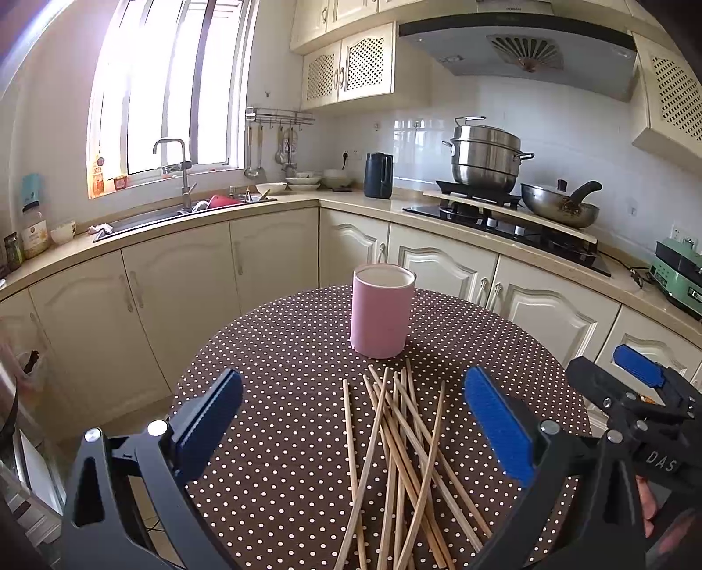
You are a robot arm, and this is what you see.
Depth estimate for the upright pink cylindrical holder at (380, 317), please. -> 34.3 cm
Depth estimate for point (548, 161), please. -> 87.6 cm
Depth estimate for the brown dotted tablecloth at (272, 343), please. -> 38.7 cm
